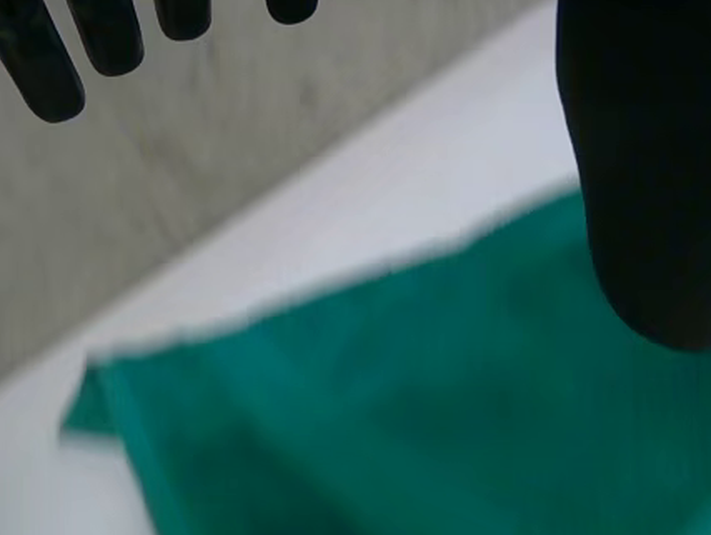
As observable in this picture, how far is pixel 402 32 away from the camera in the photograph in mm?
796

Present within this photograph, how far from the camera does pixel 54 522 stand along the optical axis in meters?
0.35

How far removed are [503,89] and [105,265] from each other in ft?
1.41

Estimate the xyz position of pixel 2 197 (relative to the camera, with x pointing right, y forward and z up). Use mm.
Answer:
(-320, 565, 63)

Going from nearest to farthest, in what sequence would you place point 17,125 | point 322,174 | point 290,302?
point 290,302 < point 17,125 < point 322,174

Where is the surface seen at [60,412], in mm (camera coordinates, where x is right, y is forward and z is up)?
(-218, 470, -108)

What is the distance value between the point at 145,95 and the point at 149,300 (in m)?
0.20

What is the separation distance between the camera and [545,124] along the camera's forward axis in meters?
0.52

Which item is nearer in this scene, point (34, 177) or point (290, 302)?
point (290, 302)

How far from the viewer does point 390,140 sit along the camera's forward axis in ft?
2.23

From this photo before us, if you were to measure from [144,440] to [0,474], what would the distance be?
13.6 cm

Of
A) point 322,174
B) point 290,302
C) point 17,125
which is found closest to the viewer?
point 290,302

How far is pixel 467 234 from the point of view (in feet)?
1.41

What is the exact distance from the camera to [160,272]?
2.156 ft

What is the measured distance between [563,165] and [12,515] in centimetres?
41.0

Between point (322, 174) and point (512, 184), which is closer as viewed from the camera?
point (512, 184)

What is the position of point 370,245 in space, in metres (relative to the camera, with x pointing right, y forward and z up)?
(0.010, 0.475, 0.016)

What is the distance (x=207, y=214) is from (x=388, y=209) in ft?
0.80

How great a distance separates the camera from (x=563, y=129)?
50.0 centimetres

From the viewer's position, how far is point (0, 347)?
58.0cm

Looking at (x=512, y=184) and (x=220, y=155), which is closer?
(x=512, y=184)

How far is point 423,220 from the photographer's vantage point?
471 mm

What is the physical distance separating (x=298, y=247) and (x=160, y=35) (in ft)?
0.90
